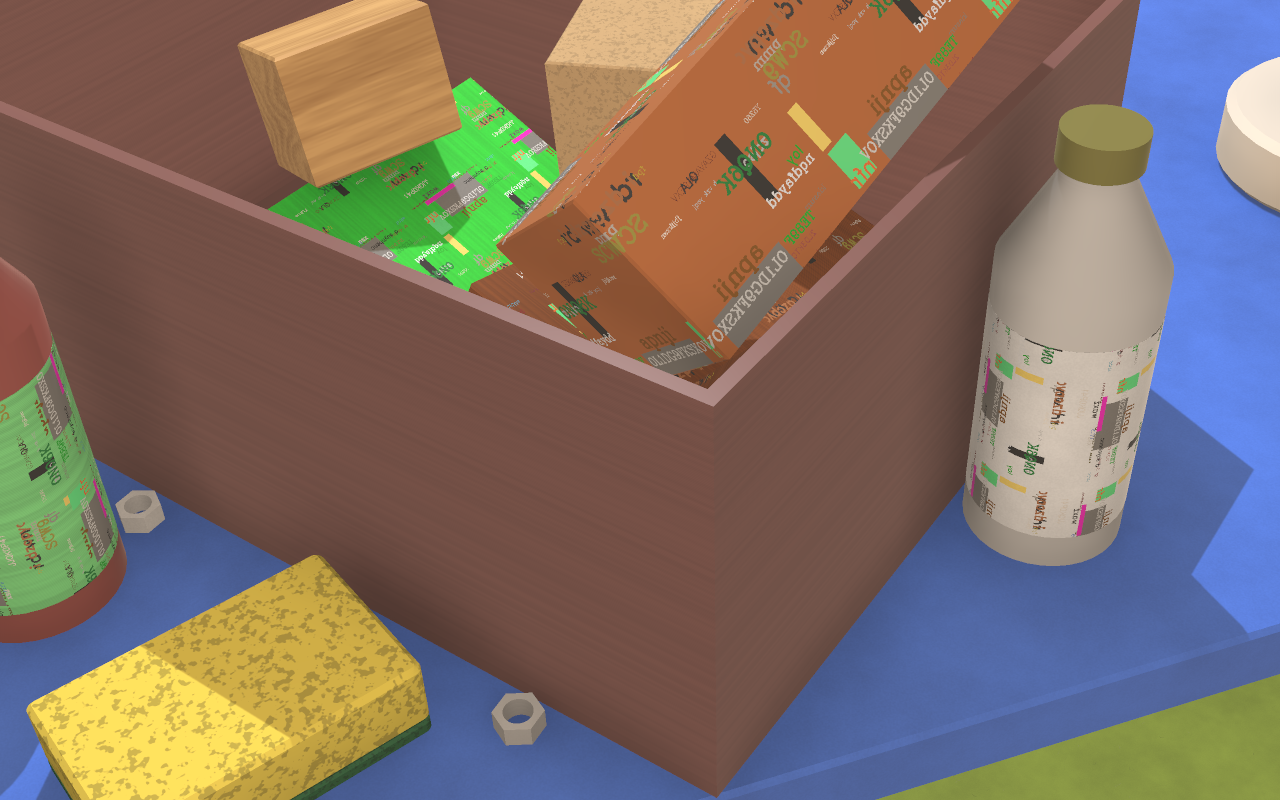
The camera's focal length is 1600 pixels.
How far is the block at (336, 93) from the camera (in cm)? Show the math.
Actual size ≈ 8.2 cm
Edge pixels: (263, 120), (441, 56)
Size in the image = sqrt((441 - 263)^2 + (120 - 56)^2) = 189 px
Distance from the camera = focal length * actual size / size in the image = 1600 * 8.2 / 189 = 69.4 cm
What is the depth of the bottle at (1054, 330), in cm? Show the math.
Actual size ≈ 5.9 cm
Edge pixels: (986, 316), (1157, 352)
Size in the image = sqrt((1157 - 986)^2 + (352 - 316)^2) = 175 px
Distance from the camera = focal length * actual size / size in the image = 1600 * 5.9 / 175 = 53.9 cm
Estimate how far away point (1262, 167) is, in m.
0.780
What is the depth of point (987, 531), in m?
0.615
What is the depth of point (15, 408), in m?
0.542
